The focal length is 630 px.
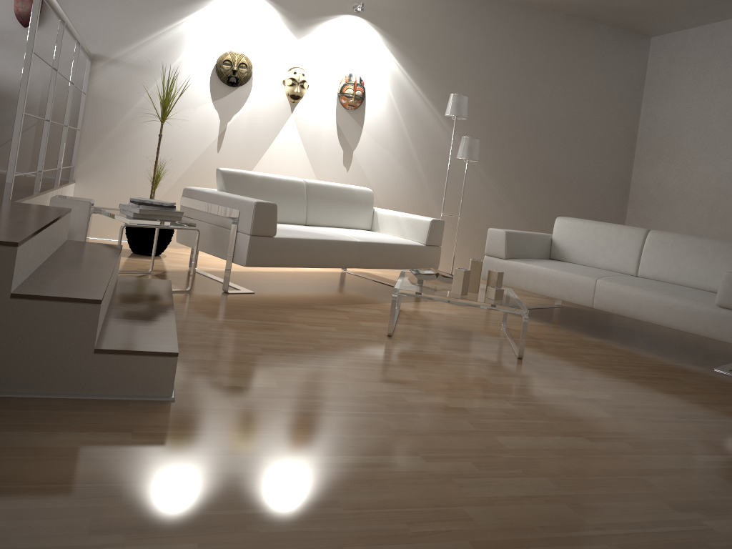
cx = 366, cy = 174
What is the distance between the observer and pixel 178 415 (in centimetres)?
188

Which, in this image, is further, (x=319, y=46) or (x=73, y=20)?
(x=319, y=46)

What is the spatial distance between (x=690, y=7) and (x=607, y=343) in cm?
350

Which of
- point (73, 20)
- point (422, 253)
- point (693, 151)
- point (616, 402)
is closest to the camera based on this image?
point (616, 402)

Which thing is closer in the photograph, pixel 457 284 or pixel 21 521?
pixel 21 521

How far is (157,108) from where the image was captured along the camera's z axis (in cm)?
527

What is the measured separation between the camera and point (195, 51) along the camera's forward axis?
535 cm

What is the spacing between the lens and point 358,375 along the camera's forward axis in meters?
2.52

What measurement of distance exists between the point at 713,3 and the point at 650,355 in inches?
137

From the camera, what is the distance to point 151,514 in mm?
1347

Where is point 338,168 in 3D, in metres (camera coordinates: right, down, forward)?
(-0.25, -0.06, 5.78)

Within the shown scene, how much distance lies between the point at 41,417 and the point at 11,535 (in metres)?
0.56

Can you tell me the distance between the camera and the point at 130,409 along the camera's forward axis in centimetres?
187

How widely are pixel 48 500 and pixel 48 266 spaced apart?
1137 mm

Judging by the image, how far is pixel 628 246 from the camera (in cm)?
451

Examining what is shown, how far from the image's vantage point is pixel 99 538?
48.7 inches

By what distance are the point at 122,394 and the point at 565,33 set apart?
228 inches

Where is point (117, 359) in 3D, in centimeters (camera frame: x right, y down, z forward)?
(-77, 57, 194)

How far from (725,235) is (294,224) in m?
3.89

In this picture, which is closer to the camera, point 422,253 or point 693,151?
point 422,253

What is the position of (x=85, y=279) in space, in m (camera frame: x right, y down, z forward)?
(-0.98, 0.36, 2.18)

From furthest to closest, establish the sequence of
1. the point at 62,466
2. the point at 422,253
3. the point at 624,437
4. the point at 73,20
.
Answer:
the point at 73,20 → the point at 422,253 → the point at 624,437 → the point at 62,466

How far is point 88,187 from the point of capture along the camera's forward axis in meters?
5.12
